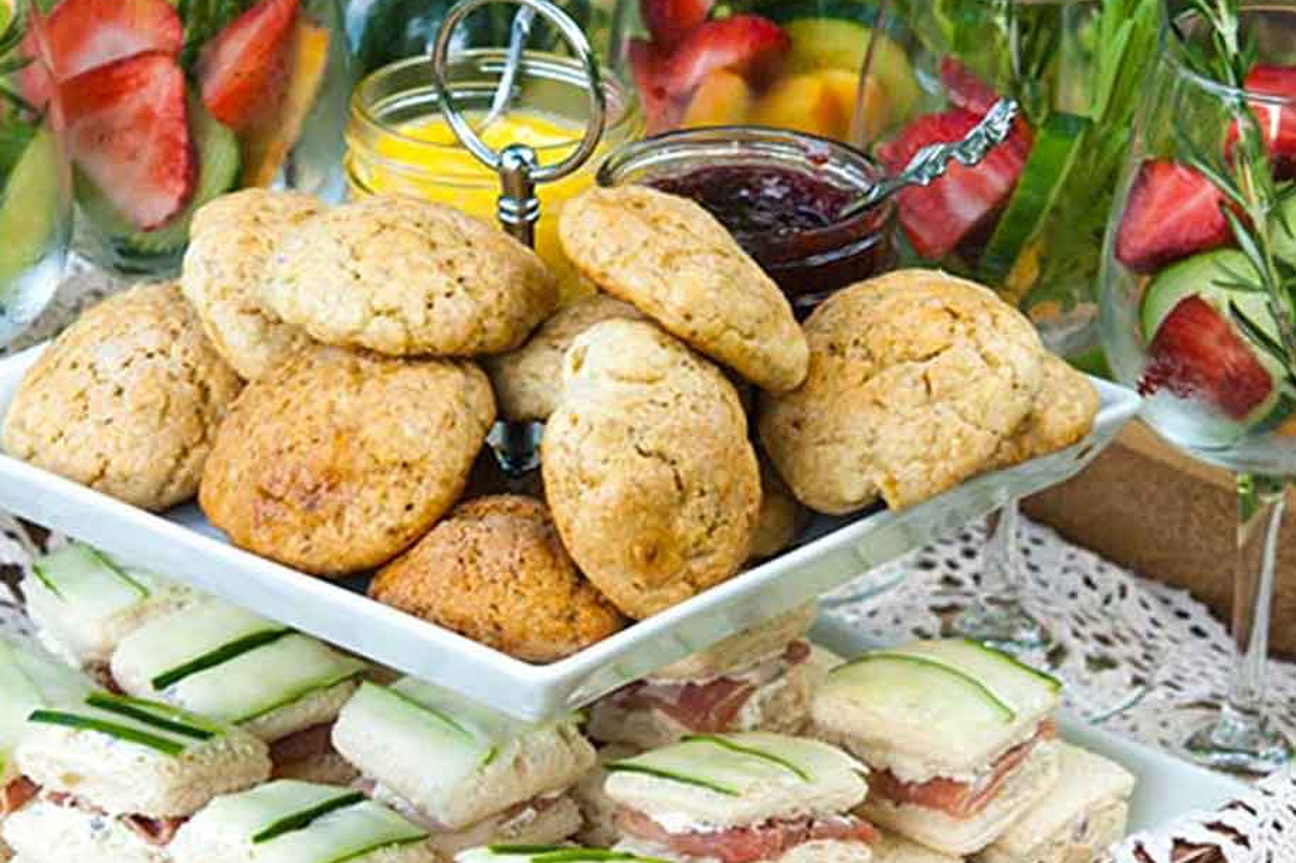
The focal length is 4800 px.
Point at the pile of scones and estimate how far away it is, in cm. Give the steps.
Location: (479, 337)
Edges: (20, 397), (1092, 414)
Span in the image = sqrt((1092 - 20)^2 + (414 - 397)^2) = 1072 px
True span ≈ 24.8 cm
Distance from the camera = focal length * true span / span in the image = 4800 * 24.8 / 1072 = 111.0 cm
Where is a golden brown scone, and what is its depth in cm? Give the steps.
Location: (406, 281)
Edges: (267, 267), (556, 294)
Span in the image = sqrt((556 - 267)^2 + (294 - 267)^2) = 290 px
True span ≈ 6.7 cm
Distance from the camera = focal length * true span / span in the image = 4800 * 6.7 / 290 = 110.9 cm
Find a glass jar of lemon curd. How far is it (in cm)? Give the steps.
Location: (458, 176)
Edges: (346, 129), (638, 136)
Span in the image = sqrt((638 - 346)^2 + (136 - 129)^2) = 292 px
True span ≈ 7.5 cm
Distance from the camera = focal length * true span / span in the image = 4800 * 7.5 / 292 = 123.3 cm
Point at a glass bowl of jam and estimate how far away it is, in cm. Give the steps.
Location: (777, 201)
Edges: (624, 148), (892, 250)
Span in the image = sqrt((892 - 624)^2 + (250 - 148)^2) = 287 px
True span ≈ 7.0 cm
Distance from the camera = focal length * true span / span in the image = 4800 * 7.0 / 287 = 117.1 cm
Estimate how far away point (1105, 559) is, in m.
1.423
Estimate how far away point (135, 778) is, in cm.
113.7
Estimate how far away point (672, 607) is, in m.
1.081
